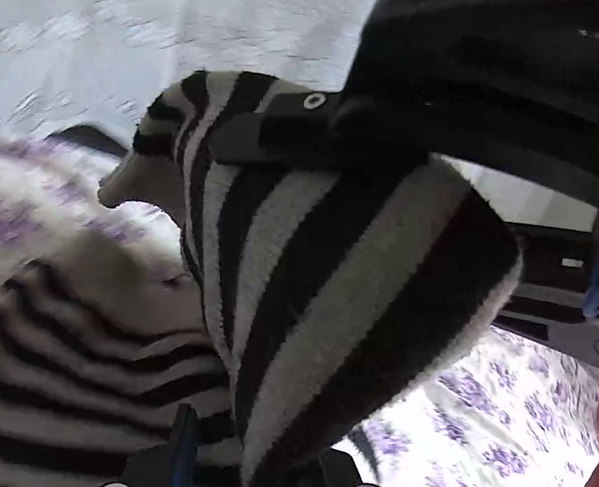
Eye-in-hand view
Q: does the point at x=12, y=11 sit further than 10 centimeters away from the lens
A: yes
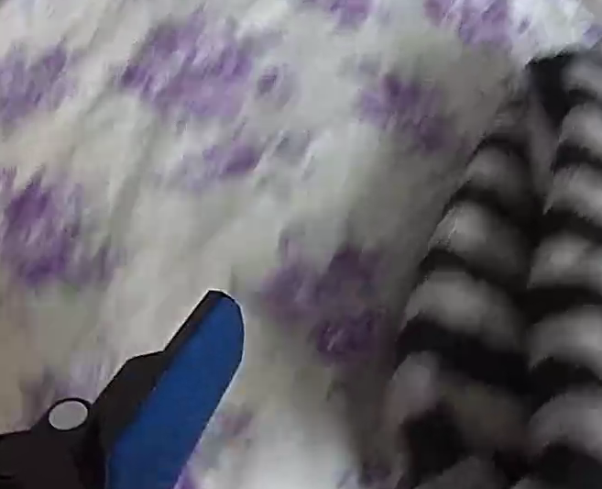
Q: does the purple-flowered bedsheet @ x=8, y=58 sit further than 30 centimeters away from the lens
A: no
